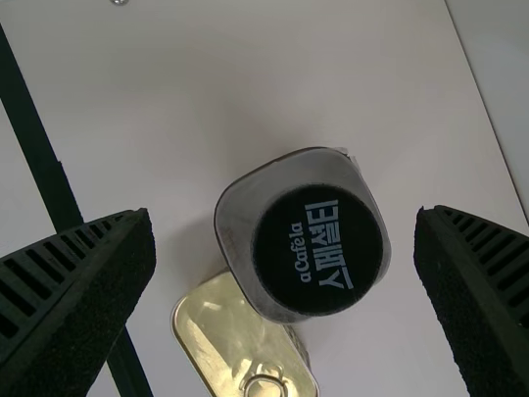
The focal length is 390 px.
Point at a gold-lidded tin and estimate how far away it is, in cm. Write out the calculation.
Pixel: (251, 361)
Edges: (205, 382), (291, 330)
Apparent size = √((291 − 205)² + (382 − 330)²) = 100 px
Actual size ≈ 5.8 cm
Depth = focal length × actual size ÷ apparent size = 390 × 5.8 ÷ 100 = 22.6 cm
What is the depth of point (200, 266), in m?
0.268
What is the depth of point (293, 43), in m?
0.279
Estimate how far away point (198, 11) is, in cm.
27.2
